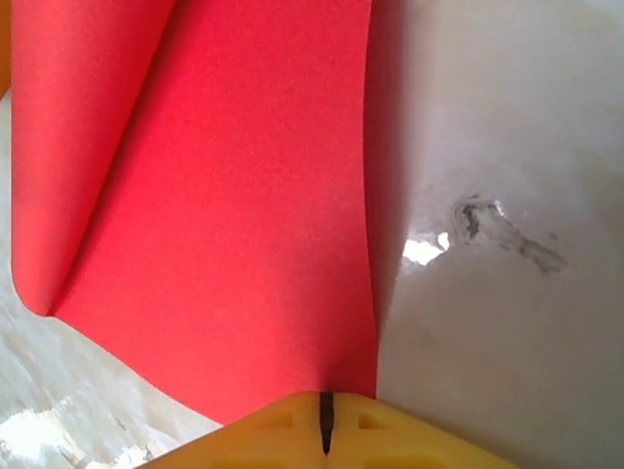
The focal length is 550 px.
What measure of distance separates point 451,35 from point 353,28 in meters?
0.013

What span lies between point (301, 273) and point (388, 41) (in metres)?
0.039

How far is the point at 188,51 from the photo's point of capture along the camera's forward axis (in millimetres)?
87

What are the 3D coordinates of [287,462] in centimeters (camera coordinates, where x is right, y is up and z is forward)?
(-0.3, -2.9, 7.1)

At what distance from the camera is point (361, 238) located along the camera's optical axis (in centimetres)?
7.9

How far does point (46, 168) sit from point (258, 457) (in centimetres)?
6.6

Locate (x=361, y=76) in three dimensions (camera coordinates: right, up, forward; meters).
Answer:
(0.006, 0.021, 0.071)

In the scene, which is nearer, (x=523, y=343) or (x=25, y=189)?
(x=523, y=343)

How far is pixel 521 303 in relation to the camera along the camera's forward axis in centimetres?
6.6

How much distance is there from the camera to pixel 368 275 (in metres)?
0.081

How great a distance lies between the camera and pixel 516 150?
0.199 feet

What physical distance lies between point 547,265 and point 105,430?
0.149 m

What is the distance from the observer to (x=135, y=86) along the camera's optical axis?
0.298ft

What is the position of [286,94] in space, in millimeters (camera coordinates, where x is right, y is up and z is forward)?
(-4, 20, 79)

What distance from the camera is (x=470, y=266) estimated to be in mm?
69

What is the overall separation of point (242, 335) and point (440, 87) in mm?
60

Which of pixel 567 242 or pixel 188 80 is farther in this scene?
pixel 188 80

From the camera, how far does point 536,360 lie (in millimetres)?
67

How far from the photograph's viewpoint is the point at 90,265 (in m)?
0.131

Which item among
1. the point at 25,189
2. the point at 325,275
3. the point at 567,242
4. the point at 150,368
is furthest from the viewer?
the point at 150,368

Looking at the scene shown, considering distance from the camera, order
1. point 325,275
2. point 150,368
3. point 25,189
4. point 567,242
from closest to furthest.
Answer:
point 567,242 → point 325,275 → point 25,189 → point 150,368

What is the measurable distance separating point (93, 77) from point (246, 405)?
67 mm

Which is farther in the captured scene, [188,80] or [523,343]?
[188,80]
